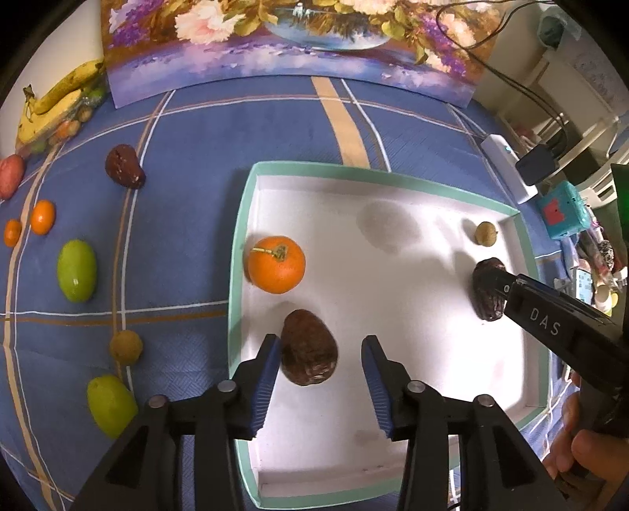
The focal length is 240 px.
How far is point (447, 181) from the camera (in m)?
0.223
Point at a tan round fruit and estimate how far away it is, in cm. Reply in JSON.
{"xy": [125, 347], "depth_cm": 11.5}
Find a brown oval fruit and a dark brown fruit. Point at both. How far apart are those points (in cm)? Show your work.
Brown oval fruit: pixel (309, 346), depth ~ 12.4 cm
Dark brown fruit: pixel (124, 166), depth ~ 14.3 cm
Offset in the image plane ~ 21.1 cm
Depth offset = 14.3 - 12.4 = 1.9 cm
Straight-line distance = sqrt(offset in the image plane**2 + depth offset**2) = sqrt(21.1**2 + 1.9**2) = 21.2 cm
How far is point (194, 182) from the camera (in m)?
0.172
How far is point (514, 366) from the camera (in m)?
0.178
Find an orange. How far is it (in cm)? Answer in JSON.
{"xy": [276, 263], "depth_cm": 13.5}
